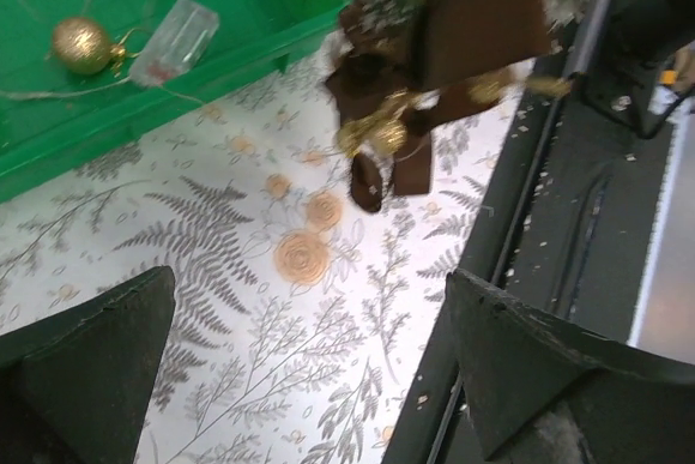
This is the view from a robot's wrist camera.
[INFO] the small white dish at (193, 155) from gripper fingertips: No small white dish in view
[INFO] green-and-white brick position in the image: Green-and-white brick not found
